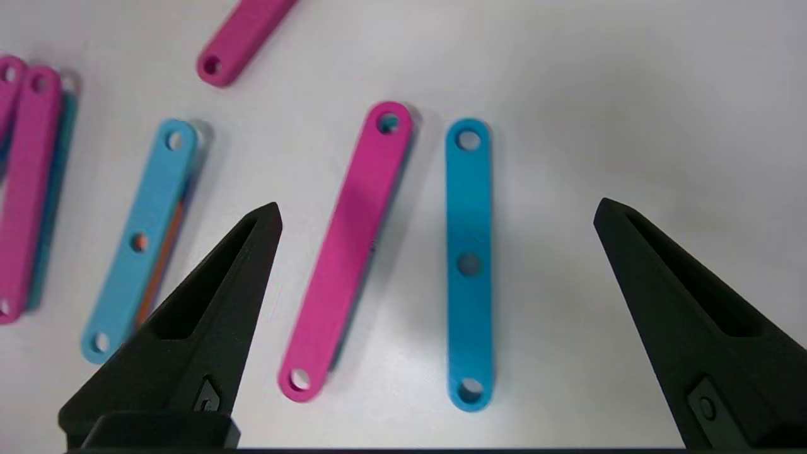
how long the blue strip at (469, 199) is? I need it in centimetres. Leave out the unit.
11.5
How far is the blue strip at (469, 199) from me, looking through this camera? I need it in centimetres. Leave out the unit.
16.2
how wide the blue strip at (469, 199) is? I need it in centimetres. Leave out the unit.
1.7
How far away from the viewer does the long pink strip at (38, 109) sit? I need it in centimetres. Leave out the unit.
19.8
